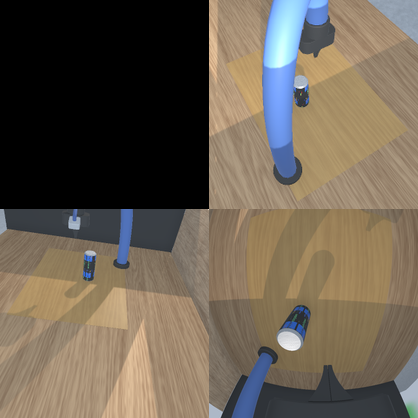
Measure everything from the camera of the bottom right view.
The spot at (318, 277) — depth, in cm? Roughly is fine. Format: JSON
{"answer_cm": 26}
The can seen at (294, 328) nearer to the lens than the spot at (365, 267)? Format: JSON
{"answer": true}
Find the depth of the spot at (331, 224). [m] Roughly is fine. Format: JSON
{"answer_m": 0.20}
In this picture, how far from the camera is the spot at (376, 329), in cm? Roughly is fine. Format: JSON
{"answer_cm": 31}
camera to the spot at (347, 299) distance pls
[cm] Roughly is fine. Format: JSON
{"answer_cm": 28}
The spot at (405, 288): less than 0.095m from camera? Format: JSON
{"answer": false}
